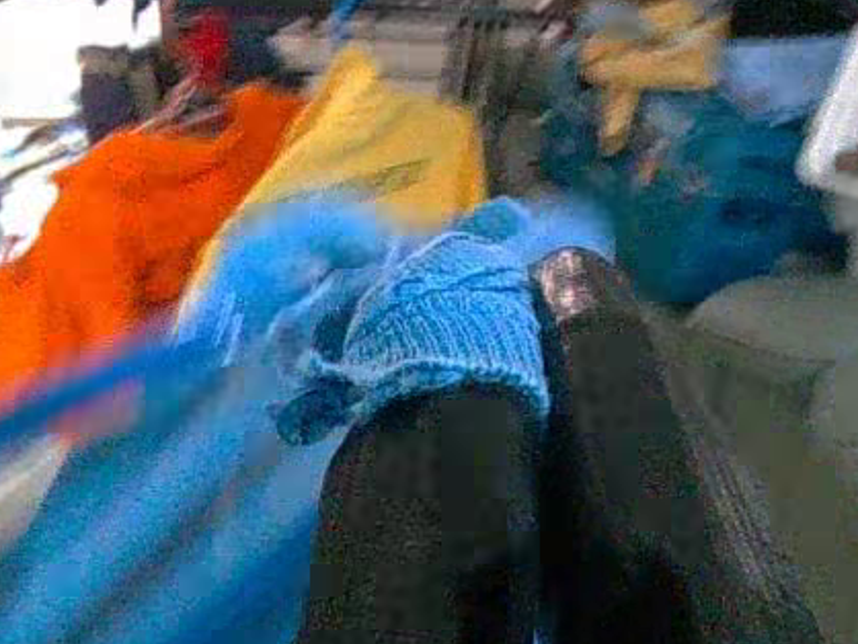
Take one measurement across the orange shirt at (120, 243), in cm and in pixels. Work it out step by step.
Actual size ≈ 12.1 cm
Edge pixels: (58, 201), (184, 286)
Apparent size = √((184 - 58)² + (286 - 201)²) = 152 px
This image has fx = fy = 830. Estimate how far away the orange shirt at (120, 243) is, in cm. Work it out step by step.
Depth = focal length × actual size / apparent size = 830 × 12.1 / 152 = 66.1 cm
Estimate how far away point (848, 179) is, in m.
0.879
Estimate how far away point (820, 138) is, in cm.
90.1
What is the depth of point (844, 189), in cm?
88.1
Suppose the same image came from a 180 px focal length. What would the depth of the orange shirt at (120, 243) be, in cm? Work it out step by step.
Depth = focal length × actual size / apparent size = 180 × 12.1 / 152 = 14.3 cm
